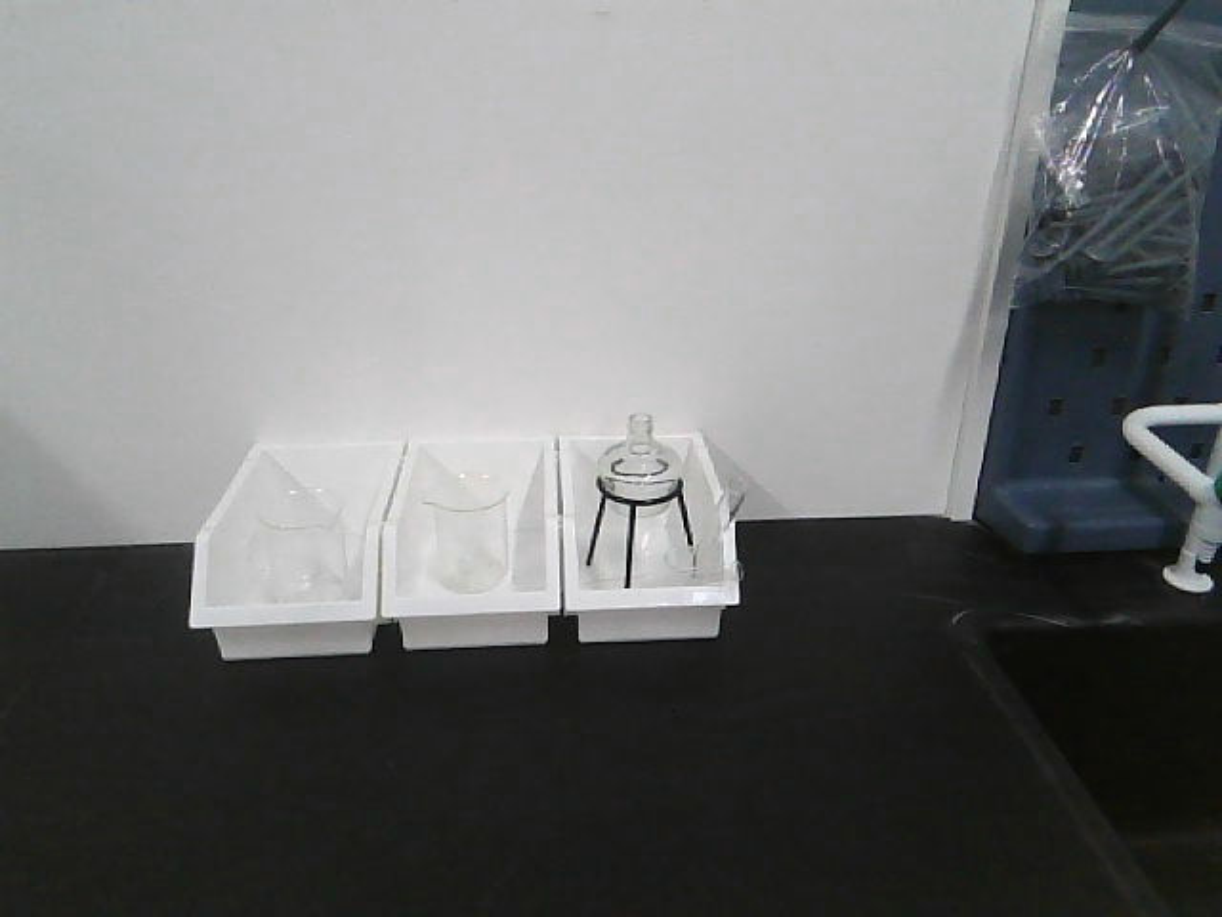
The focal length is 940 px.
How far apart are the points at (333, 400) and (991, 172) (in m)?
0.70
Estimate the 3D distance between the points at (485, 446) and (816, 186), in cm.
42.6
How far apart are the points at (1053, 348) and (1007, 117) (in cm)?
24.0
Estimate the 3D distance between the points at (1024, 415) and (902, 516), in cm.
17.2
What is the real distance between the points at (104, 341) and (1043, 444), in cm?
98.7
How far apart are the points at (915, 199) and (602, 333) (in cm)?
34.0
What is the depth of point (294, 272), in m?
0.92
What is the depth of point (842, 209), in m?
0.93
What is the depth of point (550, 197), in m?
0.91
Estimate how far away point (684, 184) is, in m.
0.91
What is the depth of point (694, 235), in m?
0.93
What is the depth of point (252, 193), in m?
0.89
